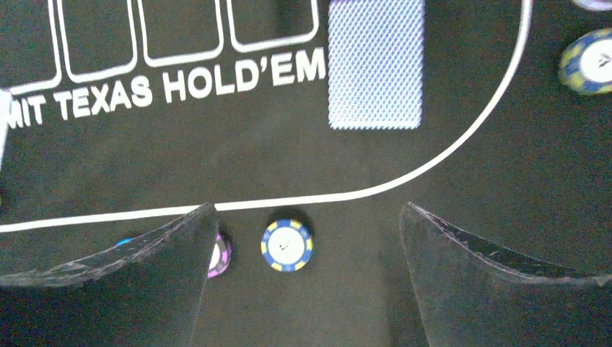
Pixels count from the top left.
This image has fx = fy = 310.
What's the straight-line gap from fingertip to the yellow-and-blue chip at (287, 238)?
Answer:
9.6 centimeters
